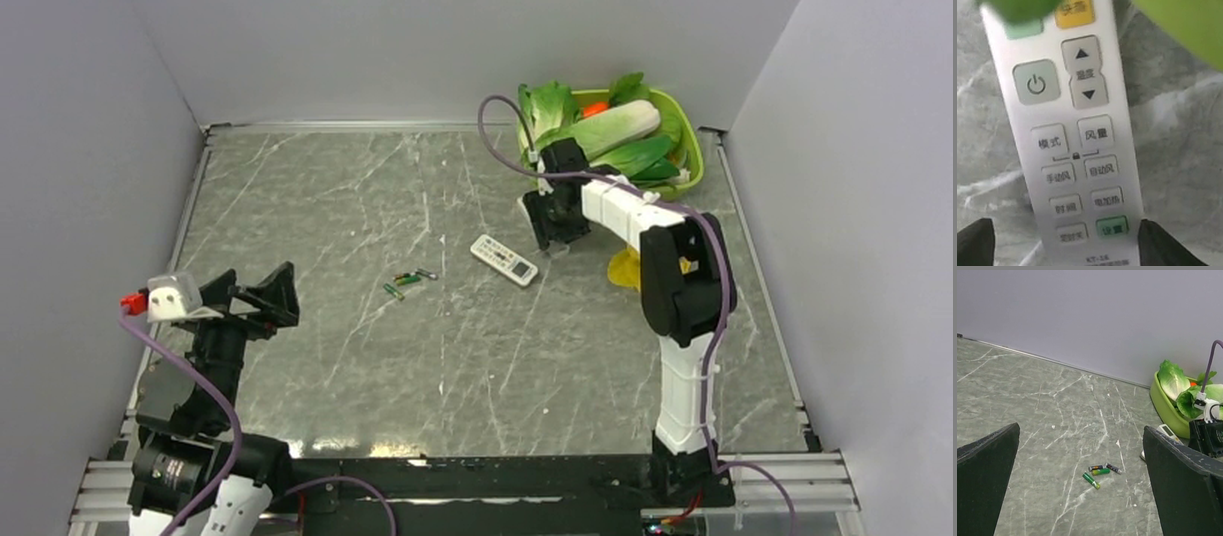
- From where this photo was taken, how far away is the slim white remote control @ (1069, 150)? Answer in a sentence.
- In camera coordinates, the slim white remote control @ (1069, 150) has a depth of 0.132 meters.
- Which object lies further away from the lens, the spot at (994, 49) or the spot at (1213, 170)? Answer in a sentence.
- Looking at the spot at (994, 49) and the spot at (1213, 170), the one further back is the spot at (1213, 170).
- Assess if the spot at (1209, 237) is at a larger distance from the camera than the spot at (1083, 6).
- yes
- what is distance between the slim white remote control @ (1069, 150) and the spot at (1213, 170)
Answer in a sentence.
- From the slim white remote control @ (1069, 150) to the spot at (1213, 170) it is 0.060 meters.
